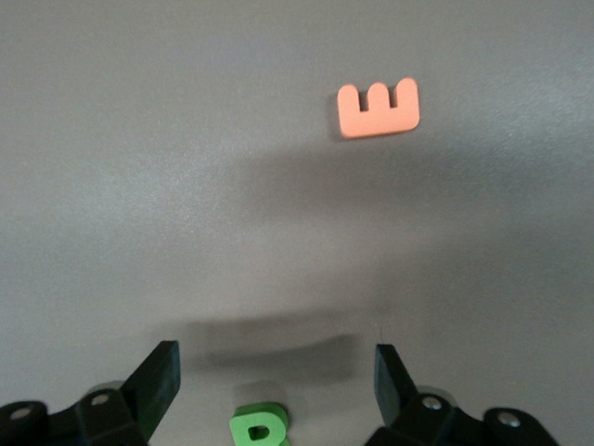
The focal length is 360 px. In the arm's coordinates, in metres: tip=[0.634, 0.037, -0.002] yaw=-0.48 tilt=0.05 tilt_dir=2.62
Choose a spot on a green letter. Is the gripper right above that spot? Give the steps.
Green letter: pixel (260, 426)
Going straight down, the gripper lands at: (277, 361)
Error right in the picture ~ -0.009 m
Error up in the picture ~ -0.033 m
Picture right, in the arm's axes = (cos(yaw), sin(yaw)) = (cos(-0.48), sin(-0.48)) = (0.887, -0.462)
Picture up, in the arm's axes = (-sin(yaw), cos(yaw)) = (0.462, 0.887)
Move = error right * picture right + error up * picture up = -0.009 * (0.887, -0.462) + (-0.033) * (0.462, 0.887) = (-0.023, -0.025) m
Target = tip + move = (0.634, 0.037) + (-0.023, -0.025) = (0.611, 0.012) m
Length of the move = sqrt((-0.023)**2 + (-0.025)**2) = 0.034 m
Lined up (within 0.02 m)? 0.034 >= 0.02, so no
